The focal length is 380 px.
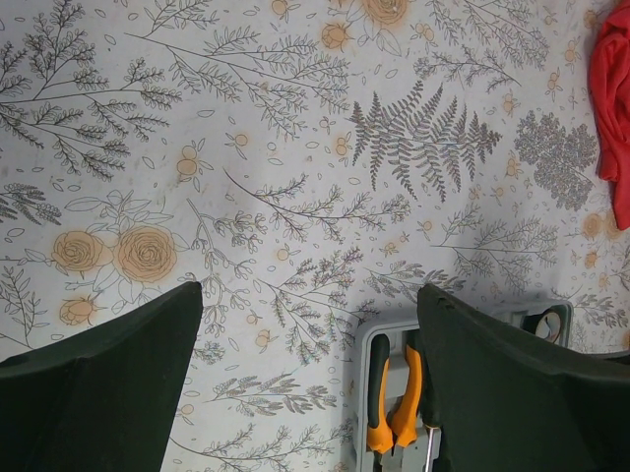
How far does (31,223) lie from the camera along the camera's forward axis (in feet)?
0.761

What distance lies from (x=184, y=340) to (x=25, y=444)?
0.221 ft

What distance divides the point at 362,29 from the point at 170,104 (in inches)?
6.16

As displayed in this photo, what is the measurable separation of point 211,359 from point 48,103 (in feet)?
0.650

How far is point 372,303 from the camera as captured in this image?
33.0 cm

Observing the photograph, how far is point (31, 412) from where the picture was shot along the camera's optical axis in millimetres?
60

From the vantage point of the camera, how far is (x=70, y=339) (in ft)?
0.293

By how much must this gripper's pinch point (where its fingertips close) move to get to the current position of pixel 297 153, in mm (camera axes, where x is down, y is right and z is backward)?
(-84, -11, -139)

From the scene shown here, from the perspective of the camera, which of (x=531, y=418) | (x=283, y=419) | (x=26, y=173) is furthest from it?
(x=283, y=419)

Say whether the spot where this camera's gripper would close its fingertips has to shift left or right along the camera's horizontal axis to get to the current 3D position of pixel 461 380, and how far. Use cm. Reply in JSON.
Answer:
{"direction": "right", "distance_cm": 4.4}

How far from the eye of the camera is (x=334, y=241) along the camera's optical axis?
1.013 feet

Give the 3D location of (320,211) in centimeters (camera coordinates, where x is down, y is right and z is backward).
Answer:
(-2.3, 0.3, -30.1)

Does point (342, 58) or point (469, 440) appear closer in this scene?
point (469, 440)

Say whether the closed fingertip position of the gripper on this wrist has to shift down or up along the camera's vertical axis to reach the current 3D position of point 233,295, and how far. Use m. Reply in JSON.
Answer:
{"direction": "down", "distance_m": 0.022}

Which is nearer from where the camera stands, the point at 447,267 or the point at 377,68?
the point at 377,68

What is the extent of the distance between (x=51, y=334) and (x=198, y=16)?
22.9 cm

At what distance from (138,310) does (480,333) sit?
0.094 m

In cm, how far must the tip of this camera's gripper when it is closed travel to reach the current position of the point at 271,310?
15.5

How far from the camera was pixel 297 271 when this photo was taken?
0.301 meters

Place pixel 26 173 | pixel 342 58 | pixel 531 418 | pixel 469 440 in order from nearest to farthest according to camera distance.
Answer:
1. pixel 531 418
2. pixel 469 440
3. pixel 26 173
4. pixel 342 58

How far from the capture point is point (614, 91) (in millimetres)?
381

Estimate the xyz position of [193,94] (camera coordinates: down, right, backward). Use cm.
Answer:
(-9.9, -8.3, -25.6)

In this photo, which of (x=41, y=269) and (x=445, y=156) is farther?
(x=445, y=156)

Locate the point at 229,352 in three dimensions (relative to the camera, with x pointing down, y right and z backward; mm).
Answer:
(84, -66, -289)

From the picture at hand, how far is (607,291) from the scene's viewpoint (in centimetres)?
45.0

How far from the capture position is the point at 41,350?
0.270 feet

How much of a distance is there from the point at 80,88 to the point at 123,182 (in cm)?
6.0
